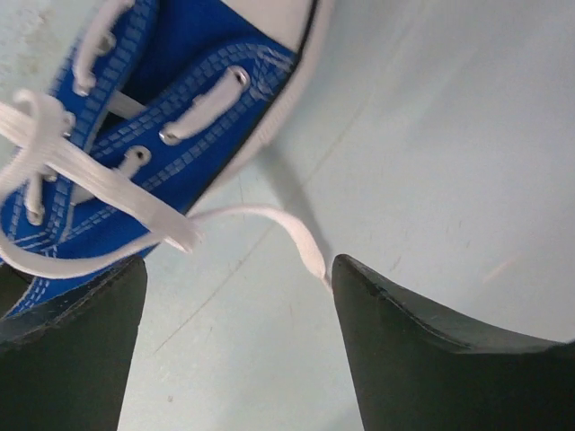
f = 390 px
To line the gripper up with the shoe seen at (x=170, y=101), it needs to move 2.5 centimeters to the left.
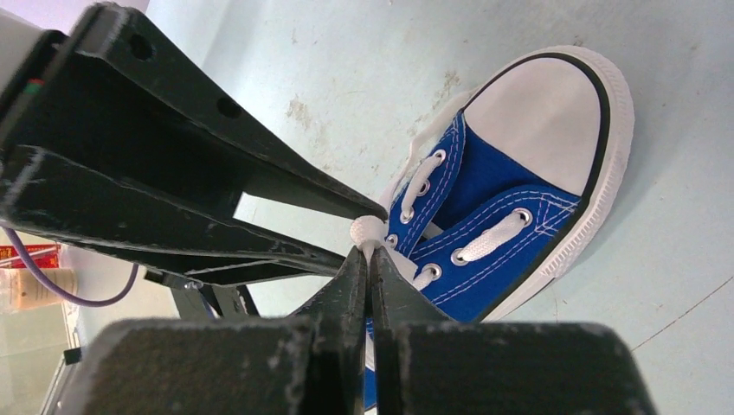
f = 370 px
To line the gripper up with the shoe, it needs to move 6.0 centimeters to the right.
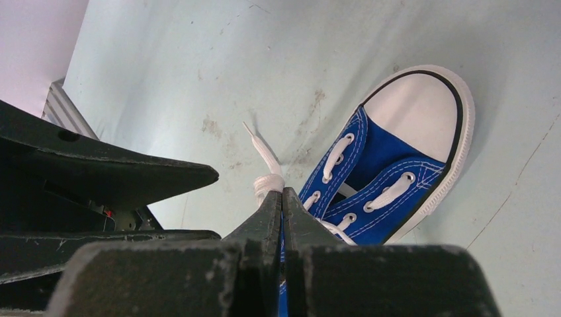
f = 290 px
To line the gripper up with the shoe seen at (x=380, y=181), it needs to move 6.8 centimeters to the right.
